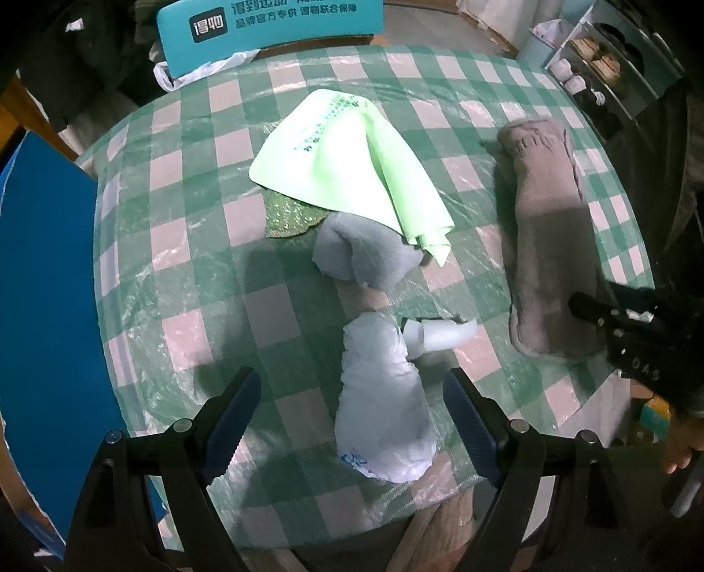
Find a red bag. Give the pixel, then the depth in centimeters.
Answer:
not found
Quick sanity check: the white crumpled bag at column 383, row 404 more than 5 cm out from the camera? Write 1 for yes and 0 for no.
Answer:
1
Where in the image can you see a light green cloth?
Answer:
column 352, row 162
Could you estimate how far the checked tablecloth at column 185, row 246 is from the camera (centimeters)? Leave out the unit.
Answer:
16.1
From the camera, how far is the point at column 376, row 422 (centimeters)? Leave out the unit.
Answer:
11.8
What's the distance from my viewpoint to the point at column 390, row 78 (centimeters)? Leave out the unit.
Answer:
20.0
